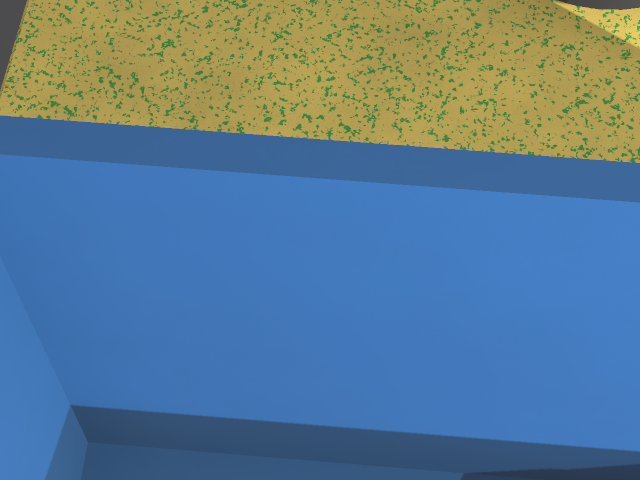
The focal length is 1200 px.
### distance from pixel x=132, y=51 to pixel x=500, y=93? [centimetres]
18.2

### camera to pixel x=491, y=265 distance pls
[centimetres]
32.9

### Compared with pixel x=594, y=381, is pixel x=595, y=4 closer to the camera?
Nope

### In the actual world, pixel x=275, y=189 is how far from pixel x=491, y=265? [centimetres]
6.7

### What is the depth value of pixel x=275, y=189? [centimetres]
30.4

